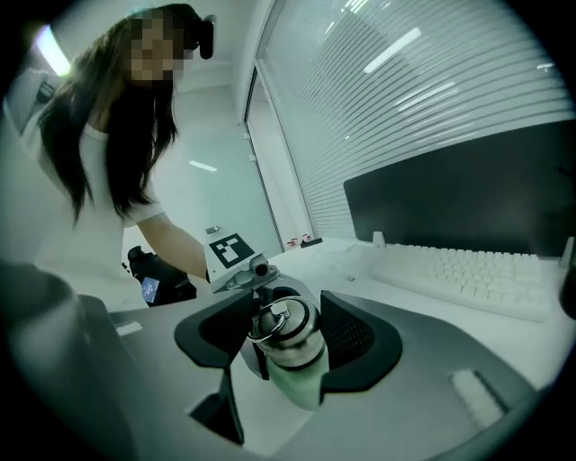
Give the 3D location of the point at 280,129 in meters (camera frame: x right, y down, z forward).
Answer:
(-0.053, -0.629, 0.789)

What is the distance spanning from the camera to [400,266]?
9.37 inches

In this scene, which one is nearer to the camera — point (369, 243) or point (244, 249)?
point (244, 249)

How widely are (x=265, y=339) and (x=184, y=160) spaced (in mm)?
2083

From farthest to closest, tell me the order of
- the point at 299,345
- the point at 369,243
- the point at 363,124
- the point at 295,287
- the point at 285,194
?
1. the point at 285,194
2. the point at 369,243
3. the point at 363,124
4. the point at 295,287
5. the point at 299,345

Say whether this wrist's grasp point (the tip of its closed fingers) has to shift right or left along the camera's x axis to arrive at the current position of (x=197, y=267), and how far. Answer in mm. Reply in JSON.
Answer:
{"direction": "left", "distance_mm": 179}

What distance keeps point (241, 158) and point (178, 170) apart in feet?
2.774

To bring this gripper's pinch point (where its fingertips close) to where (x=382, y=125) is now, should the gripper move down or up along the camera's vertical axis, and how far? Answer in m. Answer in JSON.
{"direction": "up", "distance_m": 0.339}

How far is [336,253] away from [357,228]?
124 millimetres

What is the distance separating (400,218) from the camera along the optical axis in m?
0.309

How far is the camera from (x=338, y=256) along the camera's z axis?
454mm

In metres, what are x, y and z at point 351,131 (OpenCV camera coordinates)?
(0.219, -0.322, 0.394)

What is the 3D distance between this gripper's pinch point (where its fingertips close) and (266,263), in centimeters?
7.9

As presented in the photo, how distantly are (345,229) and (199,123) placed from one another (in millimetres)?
2203

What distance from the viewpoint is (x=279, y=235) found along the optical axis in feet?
5.580

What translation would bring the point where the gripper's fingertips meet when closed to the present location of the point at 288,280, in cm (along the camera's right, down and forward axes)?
(0.7, 3.0, 8.4)

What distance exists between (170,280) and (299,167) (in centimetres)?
176.5

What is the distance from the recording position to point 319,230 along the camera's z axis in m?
0.779

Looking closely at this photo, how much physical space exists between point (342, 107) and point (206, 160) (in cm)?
169.1

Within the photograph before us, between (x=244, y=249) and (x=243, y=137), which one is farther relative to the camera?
(x=243, y=137)

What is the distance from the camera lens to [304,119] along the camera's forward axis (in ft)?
1.882

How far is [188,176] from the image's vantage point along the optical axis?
4.696 feet

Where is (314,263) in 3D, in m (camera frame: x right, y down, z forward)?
(0.093, 0.138, 0.466)

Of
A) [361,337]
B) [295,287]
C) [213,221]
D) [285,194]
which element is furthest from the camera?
[285,194]

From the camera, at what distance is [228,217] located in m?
1.584

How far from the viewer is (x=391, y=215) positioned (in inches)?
13.16

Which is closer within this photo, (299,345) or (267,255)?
(299,345)
